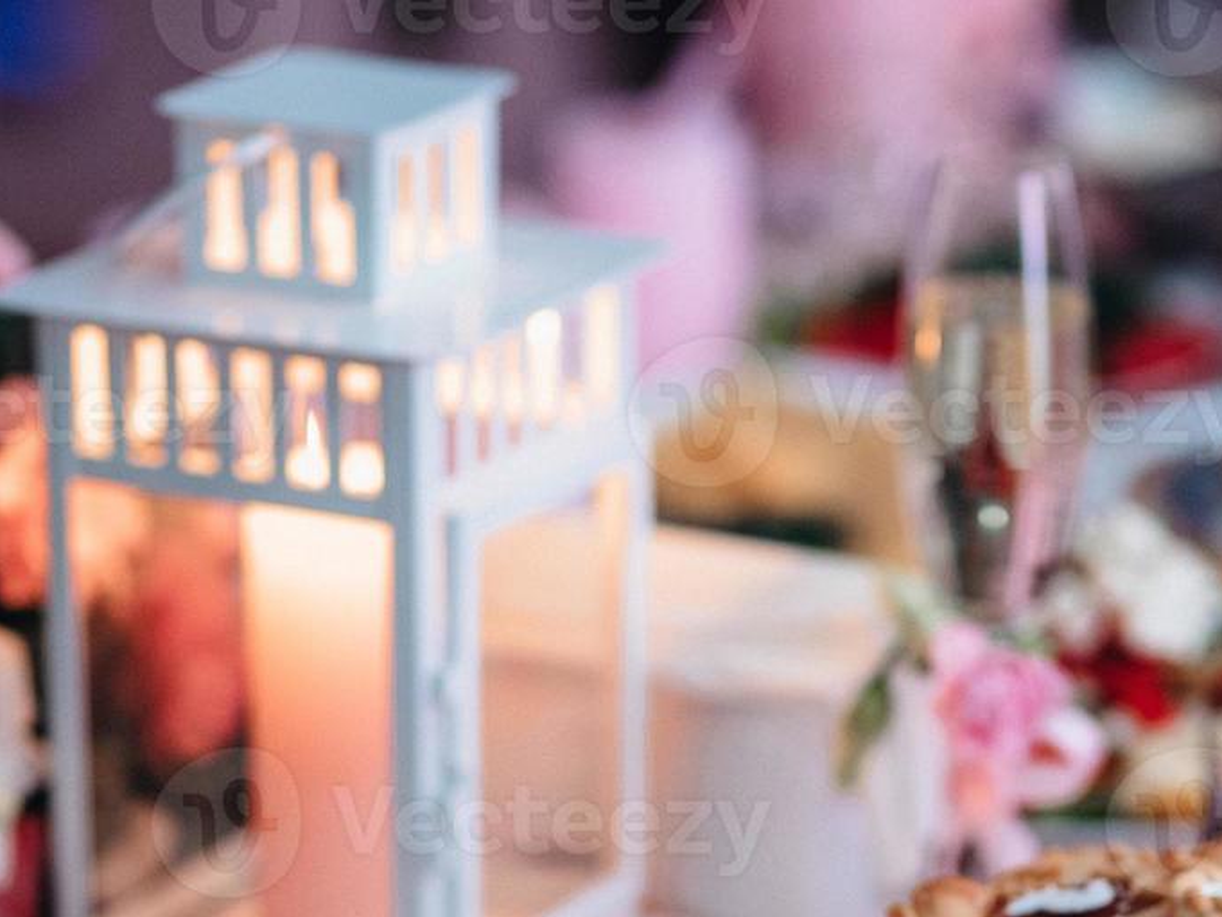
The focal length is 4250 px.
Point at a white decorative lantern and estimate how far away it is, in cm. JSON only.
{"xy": [345, 596], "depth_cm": 146.6}
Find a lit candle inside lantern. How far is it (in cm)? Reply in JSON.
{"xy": [320, 743], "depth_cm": 148.8}
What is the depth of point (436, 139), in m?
1.465
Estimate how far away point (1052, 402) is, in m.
1.542
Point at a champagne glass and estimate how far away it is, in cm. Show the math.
Position in the image: (1000, 375)
Opposite edges: (995, 618), (1005, 164)
Size in pixels = √((1005 - 995)² + (618 - 164)²) = 454 px
True size ≈ 16.4 cm
Distance = focal length · true size / size in pixels = 4250 · 16.4 / 454 = 153.5 cm
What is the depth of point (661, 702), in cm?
161.2
